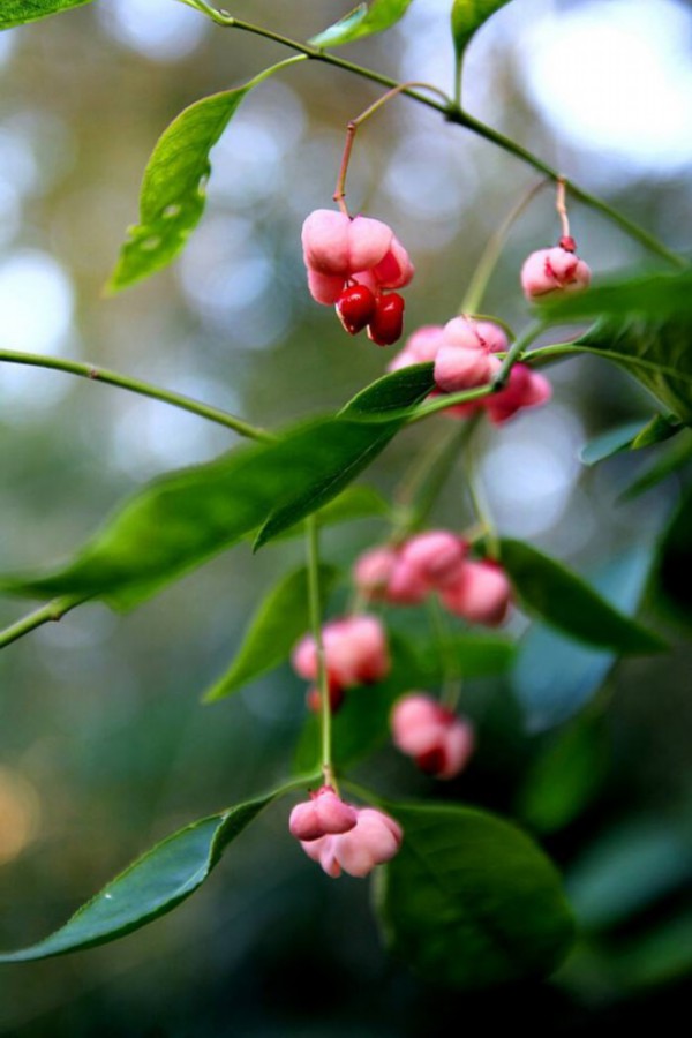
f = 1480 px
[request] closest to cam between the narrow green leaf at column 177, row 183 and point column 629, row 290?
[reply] Point column 629, row 290.
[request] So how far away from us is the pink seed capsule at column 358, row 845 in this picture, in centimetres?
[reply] Approx. 17.8 centimetres.
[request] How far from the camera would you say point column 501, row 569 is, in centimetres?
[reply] Approx. 21.8 centimetres.
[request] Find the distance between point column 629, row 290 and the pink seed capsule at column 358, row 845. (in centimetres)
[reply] Approx. 8.0 centimetres.
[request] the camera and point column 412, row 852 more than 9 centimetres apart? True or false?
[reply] True.
